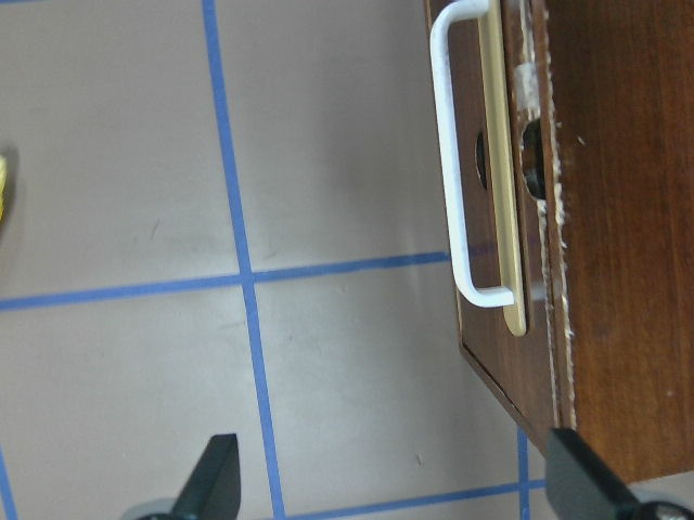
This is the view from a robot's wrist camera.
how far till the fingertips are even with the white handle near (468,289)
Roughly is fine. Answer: Approximately 14 cm
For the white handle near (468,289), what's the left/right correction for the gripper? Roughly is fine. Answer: 6 cm to the right
